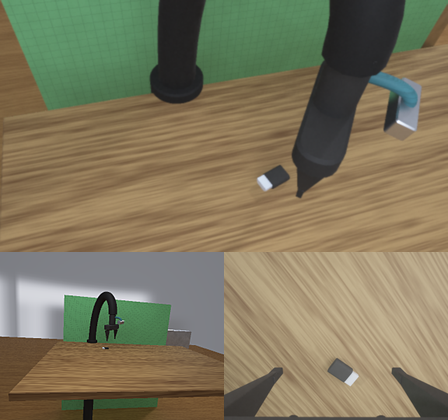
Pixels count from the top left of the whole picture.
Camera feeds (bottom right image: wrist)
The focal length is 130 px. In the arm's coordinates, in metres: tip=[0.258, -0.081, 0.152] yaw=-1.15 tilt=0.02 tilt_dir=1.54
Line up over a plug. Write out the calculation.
Plug: pixel (342, 372)
Spot straight below the gripper: (337, 348)
Gap right in the picture ≈ 0.007 m
Gap up in the picture ≈ -0.033 m
Picture right, in the arm's axes = (cos(yaw), sin(yaw)) = (cos(-1.15), sin(-1.15)) = (0.408, -0.913)
Picture up, in the arm's axes = (-sin(yaw), cos(yaw)) = (0.913, 0.408)
Move = gap right * picture right + gap up * picture up = 0.007 * (0.408, -0.913) + (-0.033) * (0.913, 0.408) = (-0.027, -0.020) m
Target = tip + move = (0.258, -0.081) + (-0.027, -0.020) = (0.231, -0.101) m
Length of the move = sqrt((-0.027)^2 + (-0.020)^2) = 0.034 m
Lined up before moving (within 0.02 m)? 0.034 >= 0.02, so no
